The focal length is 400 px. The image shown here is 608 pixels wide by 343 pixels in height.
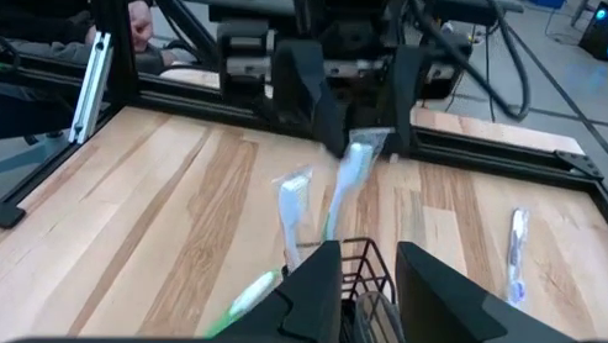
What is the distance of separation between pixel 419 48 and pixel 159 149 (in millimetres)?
397

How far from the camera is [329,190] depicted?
522 mm

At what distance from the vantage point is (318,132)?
0.820 ft

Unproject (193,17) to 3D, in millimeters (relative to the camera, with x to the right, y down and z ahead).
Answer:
(-147, -204, 554)

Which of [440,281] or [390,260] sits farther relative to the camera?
[390,260]

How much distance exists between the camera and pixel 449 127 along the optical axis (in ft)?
2.243

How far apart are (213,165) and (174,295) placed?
20.4 cm

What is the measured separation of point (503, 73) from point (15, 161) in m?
3.516

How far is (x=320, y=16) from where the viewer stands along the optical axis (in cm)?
27.6

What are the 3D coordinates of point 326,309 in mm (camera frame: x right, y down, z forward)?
(4, 24, 69)

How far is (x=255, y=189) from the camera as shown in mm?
510

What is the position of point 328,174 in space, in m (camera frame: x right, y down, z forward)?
(0.035, 0.005, 0.552)

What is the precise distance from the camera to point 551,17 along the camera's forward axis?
5.282 m

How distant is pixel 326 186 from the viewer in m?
0.529

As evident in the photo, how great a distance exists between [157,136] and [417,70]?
16.58 inches

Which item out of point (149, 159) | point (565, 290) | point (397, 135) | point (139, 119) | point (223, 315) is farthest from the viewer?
point (139, 119)

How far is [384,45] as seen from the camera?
0.916ft

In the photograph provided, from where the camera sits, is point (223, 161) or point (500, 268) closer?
point (500, 268)

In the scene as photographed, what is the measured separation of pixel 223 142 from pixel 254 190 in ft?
0.374

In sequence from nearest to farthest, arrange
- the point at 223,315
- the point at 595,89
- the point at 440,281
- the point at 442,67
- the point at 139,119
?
the point at 440,281 → the point at 442,67 → the point at 223,315 → the point at 139,119 → the point at 595,89

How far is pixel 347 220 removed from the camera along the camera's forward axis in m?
0.483

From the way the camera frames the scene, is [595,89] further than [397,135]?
Yes

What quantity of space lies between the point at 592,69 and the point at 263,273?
477.4 centimetres
